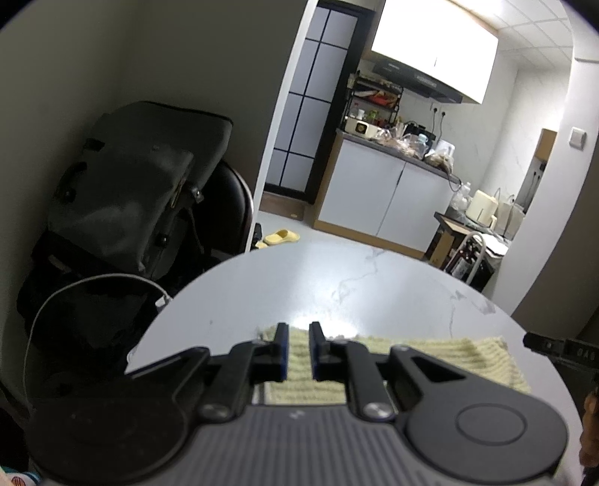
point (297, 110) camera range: 2.13 metres.
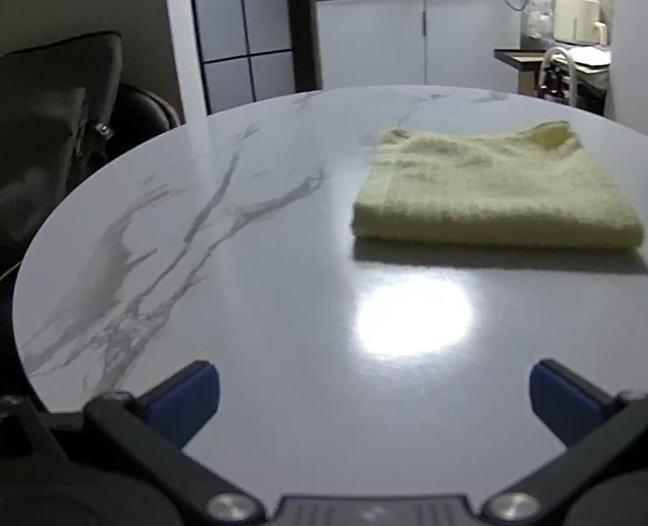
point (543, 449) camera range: 0.15 metres.
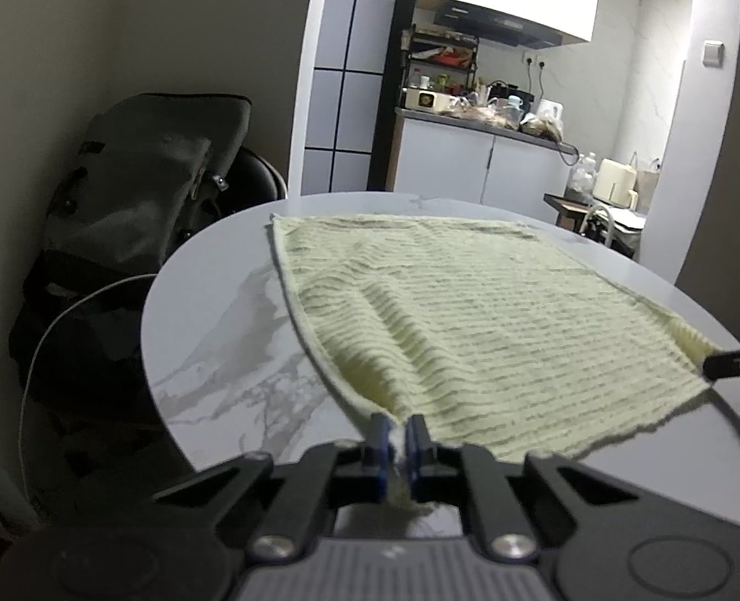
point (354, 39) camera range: 2.18 metres.
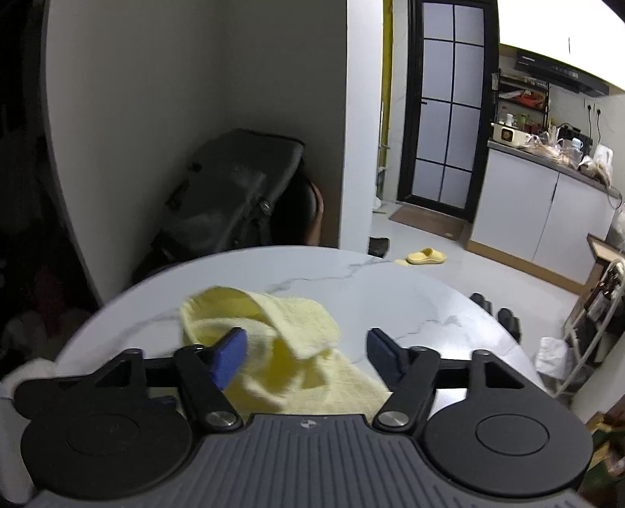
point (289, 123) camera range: 0.81 metres.
